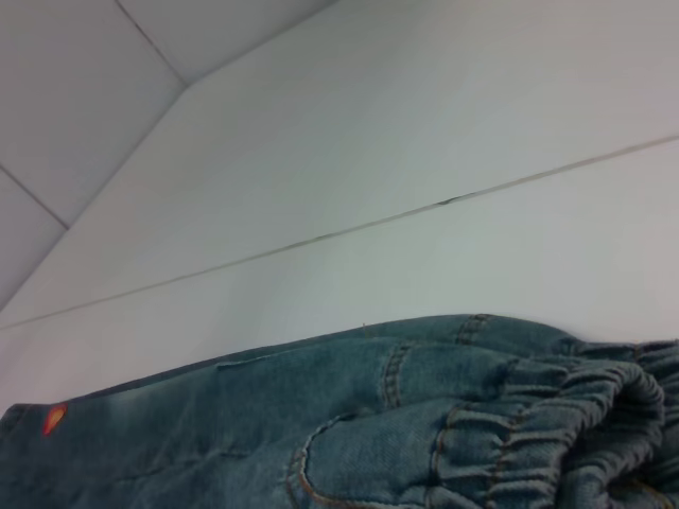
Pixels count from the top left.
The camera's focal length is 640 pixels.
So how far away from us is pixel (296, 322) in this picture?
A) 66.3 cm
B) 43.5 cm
B
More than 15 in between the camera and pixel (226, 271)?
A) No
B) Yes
B
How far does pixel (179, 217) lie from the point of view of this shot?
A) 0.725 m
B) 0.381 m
A
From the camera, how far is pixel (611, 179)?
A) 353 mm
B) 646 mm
A
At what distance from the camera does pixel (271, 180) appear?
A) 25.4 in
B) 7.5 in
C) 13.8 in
A
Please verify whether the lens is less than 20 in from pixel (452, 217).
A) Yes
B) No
A
